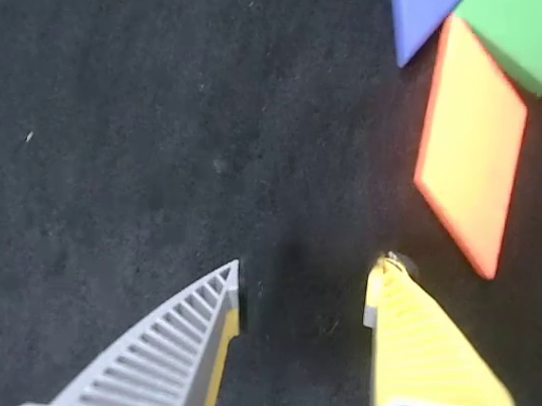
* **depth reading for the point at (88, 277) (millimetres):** 138
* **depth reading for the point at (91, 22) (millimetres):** 138
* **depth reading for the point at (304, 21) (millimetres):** 134
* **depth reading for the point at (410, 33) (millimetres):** 126
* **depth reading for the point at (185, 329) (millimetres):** 99
